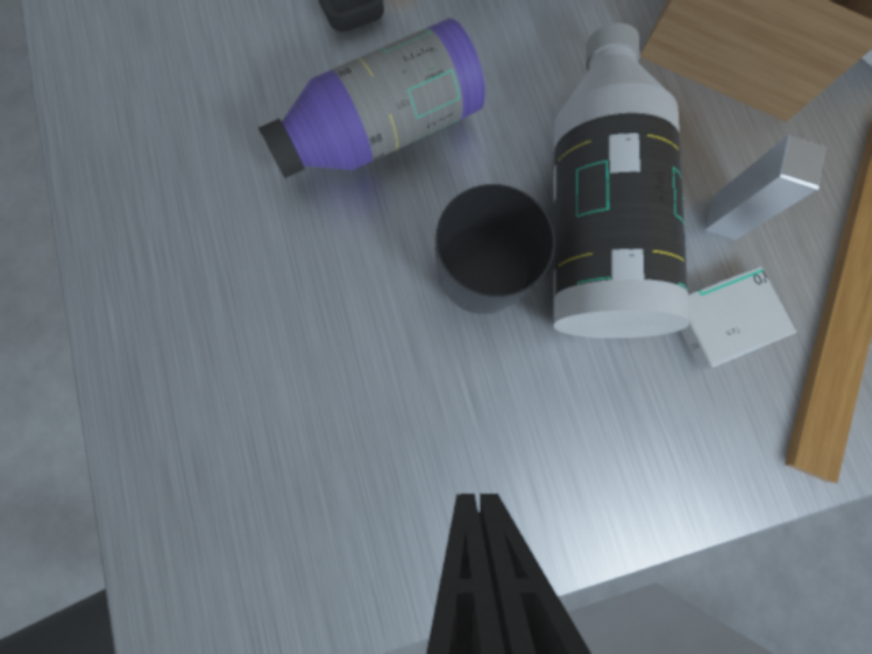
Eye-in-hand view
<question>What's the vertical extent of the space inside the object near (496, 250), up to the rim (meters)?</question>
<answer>Roughly 0.05 m</answer>
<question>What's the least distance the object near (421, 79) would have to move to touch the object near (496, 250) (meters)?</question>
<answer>Roughly 0.05 m</answer>
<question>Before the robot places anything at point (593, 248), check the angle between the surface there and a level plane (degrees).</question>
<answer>Roughly 41 degrees</answer>
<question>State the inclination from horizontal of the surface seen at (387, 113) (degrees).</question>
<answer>Roughly 46 degrees</answer>
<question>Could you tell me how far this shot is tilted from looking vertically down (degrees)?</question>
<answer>Roughly 12 degrees</answer>
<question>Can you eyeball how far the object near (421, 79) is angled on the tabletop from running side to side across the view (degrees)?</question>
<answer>Roughly 29 degrees</answer>
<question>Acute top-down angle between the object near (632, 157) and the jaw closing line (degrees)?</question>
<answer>Roughly 87 degrees</answer>
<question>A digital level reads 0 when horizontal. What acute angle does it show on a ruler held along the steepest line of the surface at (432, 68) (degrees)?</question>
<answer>Roughly 22 degrees</answer>
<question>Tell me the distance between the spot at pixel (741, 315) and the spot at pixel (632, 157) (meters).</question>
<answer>Roughly 0.12 m</answer>
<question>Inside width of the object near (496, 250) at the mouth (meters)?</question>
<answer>Roughly 0.06 m</answer>
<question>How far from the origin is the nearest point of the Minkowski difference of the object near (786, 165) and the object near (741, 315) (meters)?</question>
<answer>Roughly 0.02 m</answer>
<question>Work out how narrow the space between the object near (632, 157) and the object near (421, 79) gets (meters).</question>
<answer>Roughly 0.04 m</answer>
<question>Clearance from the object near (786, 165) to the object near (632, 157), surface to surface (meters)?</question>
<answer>Roughly 0.03 m</answer>
